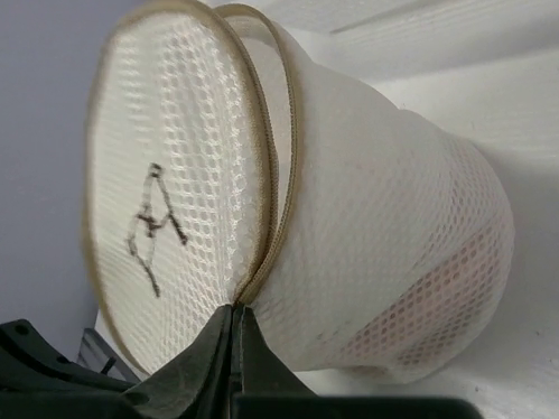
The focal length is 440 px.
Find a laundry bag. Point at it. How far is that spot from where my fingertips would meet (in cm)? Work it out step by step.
Where the fingertips would meet: pixel (235, 316), depth ≈ 14.9 cm
Laundry bag: pixel (258, 179), depth ≈ 13.0 cm
Ahead = object depth - fingertip depth = 13.0 - 14.9 = -1.9 cm
Right of the fingertips ≈ 0.7 cm
Down from the fingertips ≈ -4.3 cm
Straight-line distance = √(ahead² + right² + down²) = √((-1.9)² + 0.7² + (-4.3)²) = 4.8 cm
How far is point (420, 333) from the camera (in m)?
0.203
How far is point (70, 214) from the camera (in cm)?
74.6
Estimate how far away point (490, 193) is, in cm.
22.0
